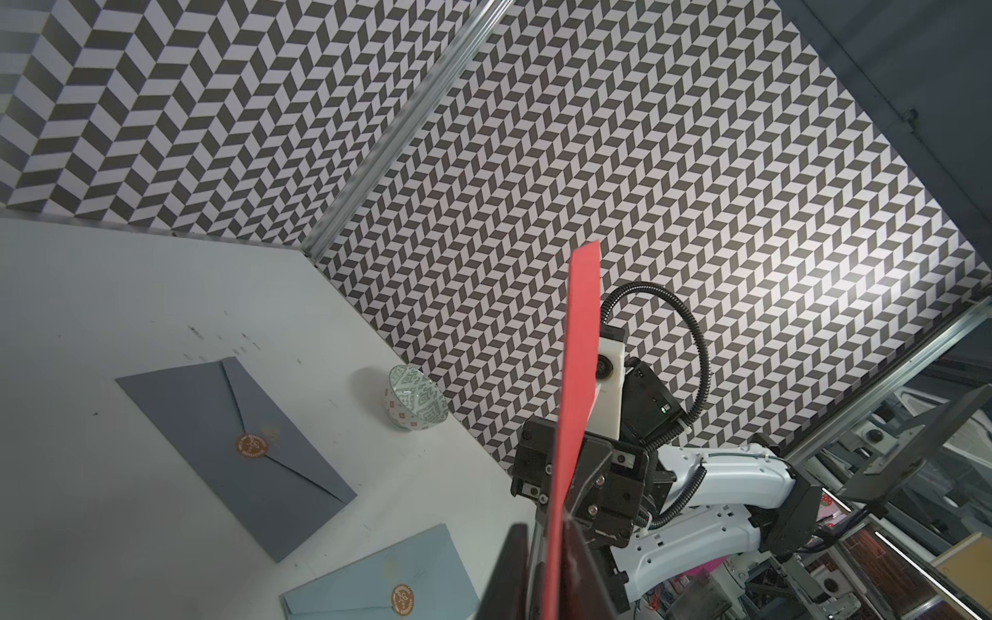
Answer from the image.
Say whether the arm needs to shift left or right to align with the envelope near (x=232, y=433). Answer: left
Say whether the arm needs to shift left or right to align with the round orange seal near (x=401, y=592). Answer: left
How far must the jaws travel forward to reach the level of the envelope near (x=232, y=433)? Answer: roughly 22 centimetres
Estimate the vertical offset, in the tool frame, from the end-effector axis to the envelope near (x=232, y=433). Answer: 17 centimetres down
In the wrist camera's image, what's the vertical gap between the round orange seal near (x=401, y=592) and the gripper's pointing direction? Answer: 34 centimetres down
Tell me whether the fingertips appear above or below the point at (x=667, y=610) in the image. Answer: above
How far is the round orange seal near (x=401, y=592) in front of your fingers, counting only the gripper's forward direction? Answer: roughly 16 centimetres
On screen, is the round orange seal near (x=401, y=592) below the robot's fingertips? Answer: yes
